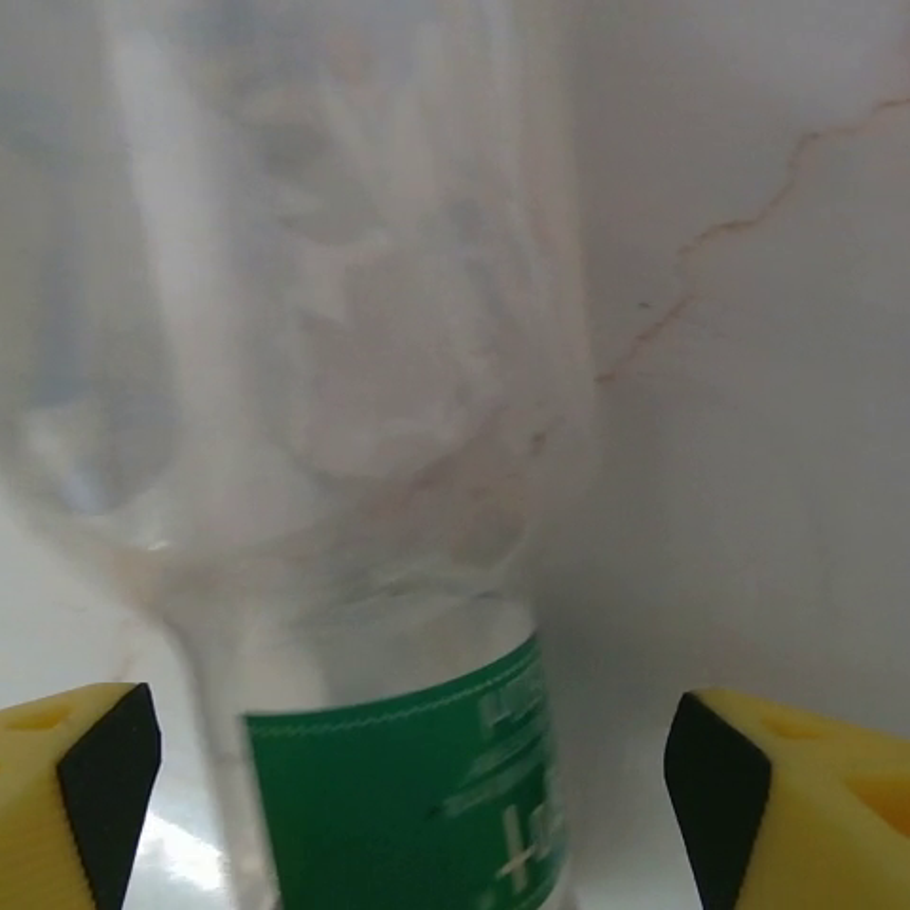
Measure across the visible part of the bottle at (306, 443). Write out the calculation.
Actual span ≈ 10.1 cm
Opposite edges: (6, 486), (588, 403)
Apparent span = √((588 − 6)² + (486 − 403)²) = 588 px
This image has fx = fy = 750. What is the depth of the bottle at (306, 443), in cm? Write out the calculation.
Distance = focal length × actual span ÷ apparent span = 750 × 10.1 ÷ 588 = 12.9 cm
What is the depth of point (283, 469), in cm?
11.8
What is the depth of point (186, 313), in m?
0.125
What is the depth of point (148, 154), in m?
0.126
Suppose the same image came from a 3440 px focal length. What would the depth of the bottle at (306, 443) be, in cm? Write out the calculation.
Distance = focal length × actual span ÷ apparent span = 3440 × 10.1 ÷ 588 = 59.1 cm
